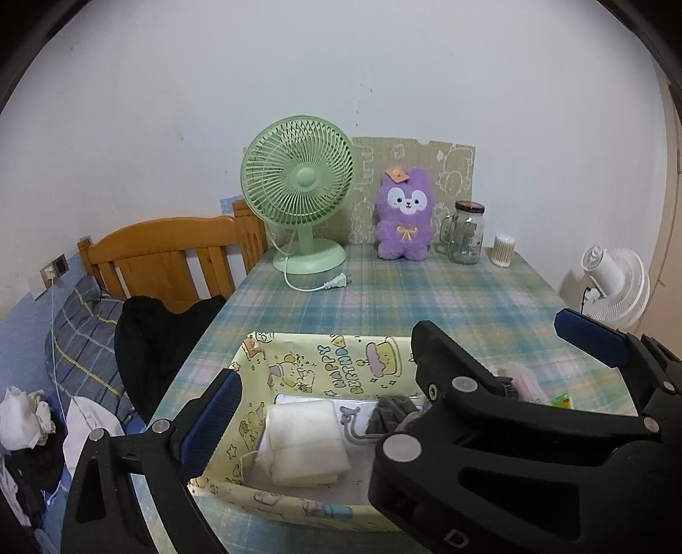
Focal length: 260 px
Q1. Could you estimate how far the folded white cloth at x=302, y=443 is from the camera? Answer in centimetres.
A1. 20.8cm

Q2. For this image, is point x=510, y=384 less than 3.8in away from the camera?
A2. no

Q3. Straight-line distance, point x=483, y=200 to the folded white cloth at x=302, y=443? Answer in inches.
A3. 27.1in

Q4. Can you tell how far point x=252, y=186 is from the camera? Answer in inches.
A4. 15.9in

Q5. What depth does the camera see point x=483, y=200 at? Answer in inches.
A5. 23.5in

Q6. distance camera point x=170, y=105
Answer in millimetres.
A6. 470mm

